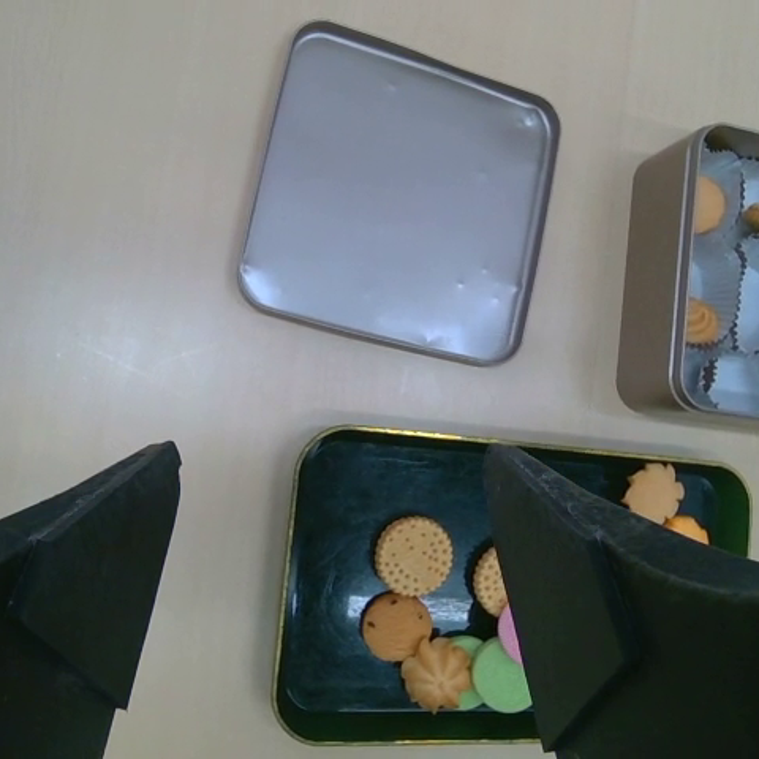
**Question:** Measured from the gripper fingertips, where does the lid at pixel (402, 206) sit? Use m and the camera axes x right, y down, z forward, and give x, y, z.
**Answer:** [0.036, -0.131, 0.242]

